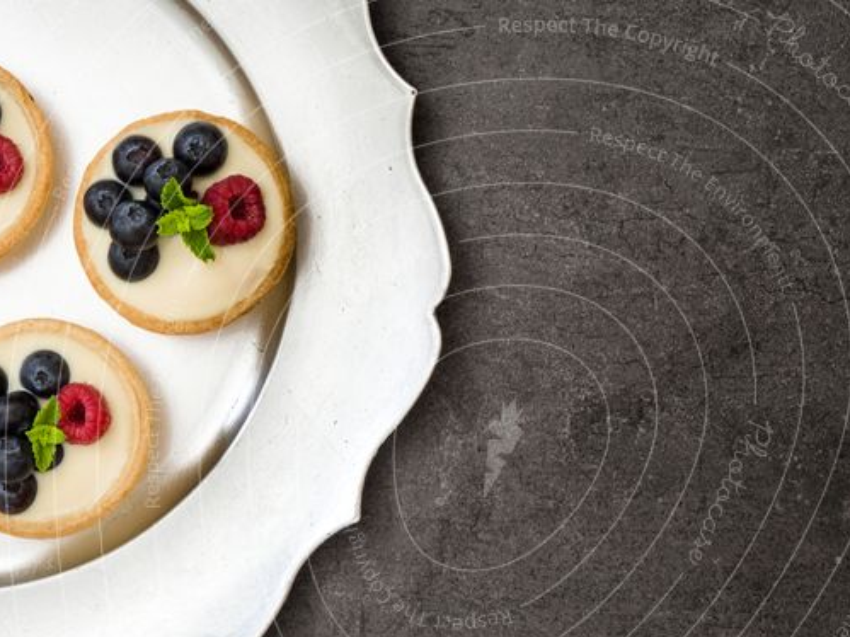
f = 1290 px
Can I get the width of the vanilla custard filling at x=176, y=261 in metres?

0.068 metres

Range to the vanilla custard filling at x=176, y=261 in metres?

0.454 metres

